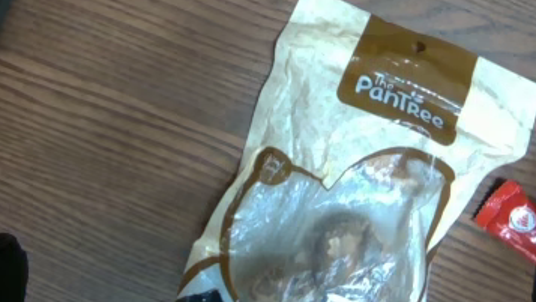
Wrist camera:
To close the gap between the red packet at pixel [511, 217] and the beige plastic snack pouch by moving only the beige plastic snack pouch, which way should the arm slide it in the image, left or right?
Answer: right
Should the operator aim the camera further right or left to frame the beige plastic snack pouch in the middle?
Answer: right
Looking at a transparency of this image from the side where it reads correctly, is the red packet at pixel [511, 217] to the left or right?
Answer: right
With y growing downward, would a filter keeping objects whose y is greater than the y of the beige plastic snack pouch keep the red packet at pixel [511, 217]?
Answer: yes
